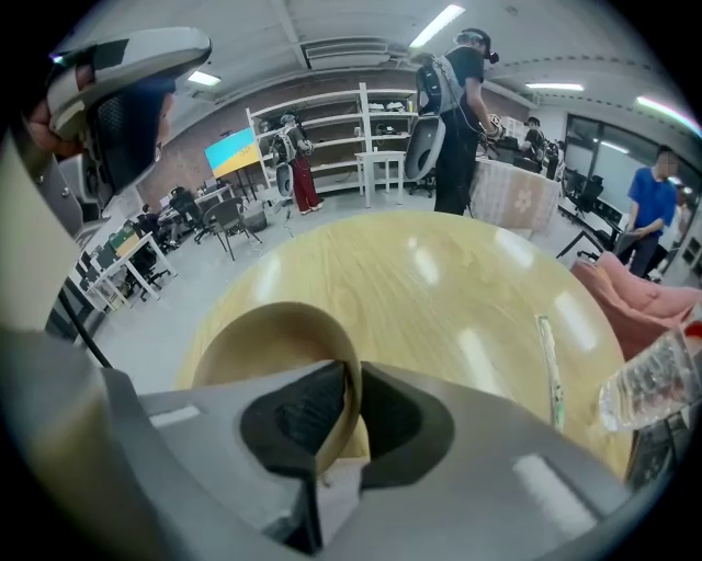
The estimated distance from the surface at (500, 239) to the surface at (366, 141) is 142.7 inches.
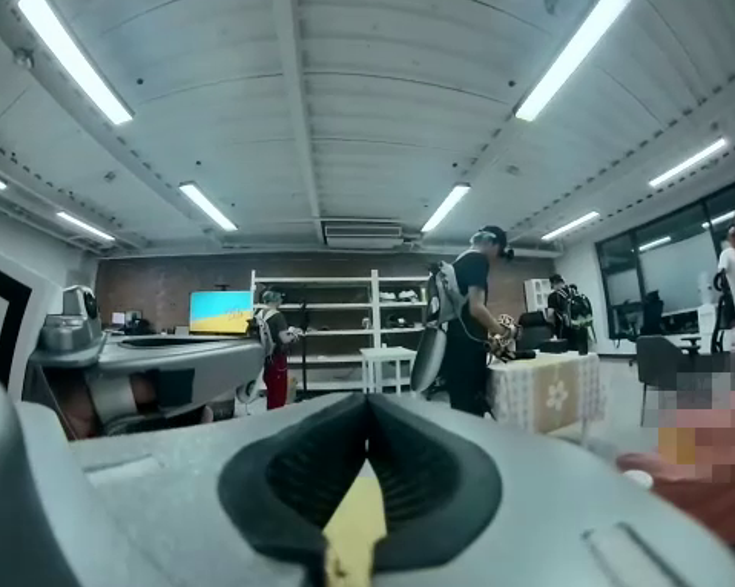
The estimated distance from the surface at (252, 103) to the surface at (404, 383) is 172.5 inches.
